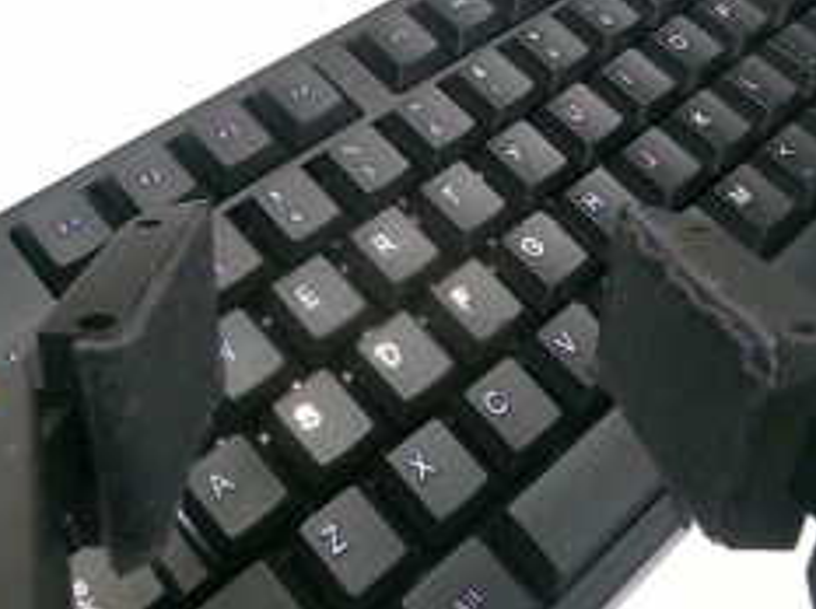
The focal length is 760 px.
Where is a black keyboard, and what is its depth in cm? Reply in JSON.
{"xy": [796, 75], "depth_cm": 18.0}
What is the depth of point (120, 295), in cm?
8.2
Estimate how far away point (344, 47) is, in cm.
17.4
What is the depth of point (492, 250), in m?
0.15
